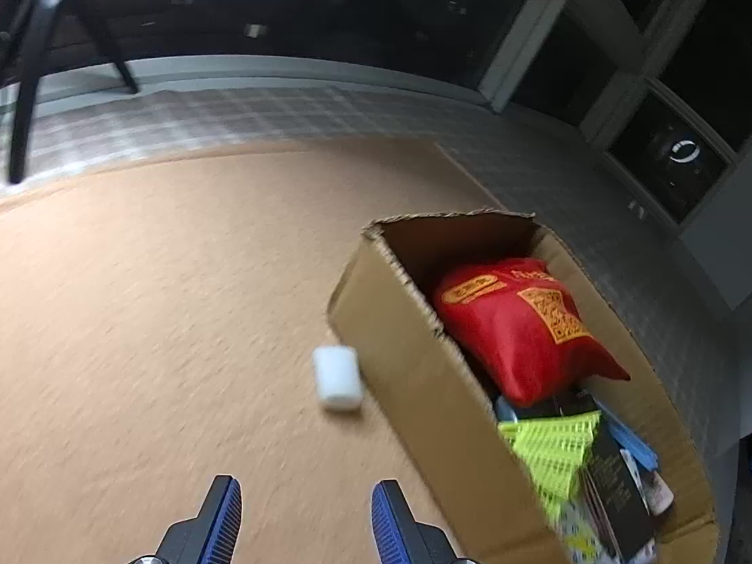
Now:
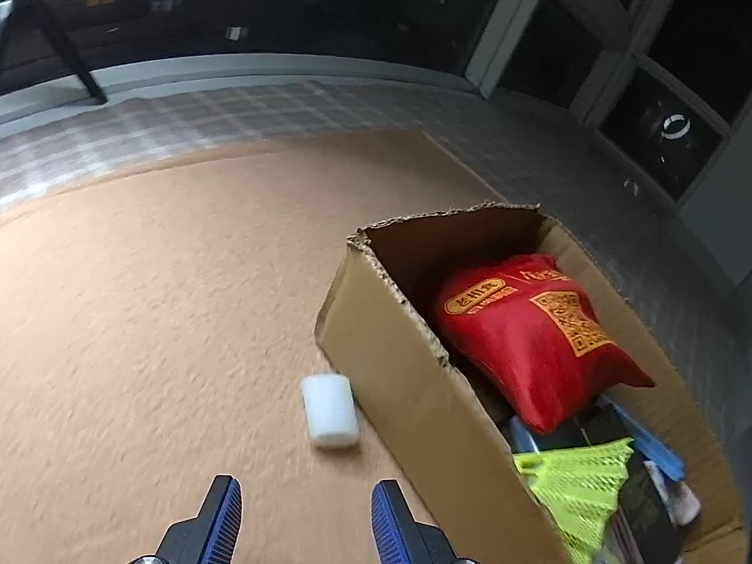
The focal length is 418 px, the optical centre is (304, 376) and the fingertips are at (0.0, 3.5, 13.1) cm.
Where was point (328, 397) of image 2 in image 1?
[337, 366]
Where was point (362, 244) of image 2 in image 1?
[375, 234]
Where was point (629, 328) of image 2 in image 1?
[611, 329]
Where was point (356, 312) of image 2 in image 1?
[366, 294]
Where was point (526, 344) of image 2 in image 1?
[511, 331]
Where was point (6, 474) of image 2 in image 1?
[40, 415]
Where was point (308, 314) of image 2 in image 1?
[322, 295]
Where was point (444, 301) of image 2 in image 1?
[442, 292]
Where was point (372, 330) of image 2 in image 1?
[379, 310]
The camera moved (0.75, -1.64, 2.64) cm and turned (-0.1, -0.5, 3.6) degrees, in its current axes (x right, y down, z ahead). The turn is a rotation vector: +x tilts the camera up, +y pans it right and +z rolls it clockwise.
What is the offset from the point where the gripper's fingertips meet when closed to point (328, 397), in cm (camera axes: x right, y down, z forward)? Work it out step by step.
Same point in image 1: (337, 366)
Lens distortion: small
Corrected for the turn = (337, 366) rotated by (0.1, 0.5, -3.6) degrees = (340, 363)
Parallax in y = 363 - 397 = -34 px
Pixels from centre = 363 - 376 = -13 px
Depth = (focal length * move down - pixels from centre * move ahead) / parallax = (418 * (-1.64) - (-13) * 2.64) / (-34) = (-685.52 - (-34.32)) / (-34) = -651.2 / (-34) = 19.2 cm
Right of the camera = (x - centre x) * depth / focal length = (328 - 304) * 19.2 / 418 = 1.1 cm
Down from the camera = (y - centre y) * depth / focal length = (397 - 376) * 19.2 / 418 = 1.0 cm
From the fingertips = (right, down, depth) - fingertips = (1.1, 1.0, 19.2) - (0.0, 3.5, 13.1) = (1.1, -2.5, 6.1) cm
If I closed now, would that point be between the fingertips? no
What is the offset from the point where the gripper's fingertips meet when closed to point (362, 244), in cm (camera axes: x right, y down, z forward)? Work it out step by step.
Same point in image 1: (375, 234)
Lens distortion: too large to triangulate
Depth ≈ 16.2 cm
Right of the camera ≈ 2.4 cm
Down from the camera ≈ -5.3 cm
From the fingertips = (right, down, depth) - fingertips = (2.4, -5.3, 16.2) - (0.0, 3.5, 13.1) = (2.4, -8.8, 3.1) cm
If I closed now, would that point be between the fingertips? no
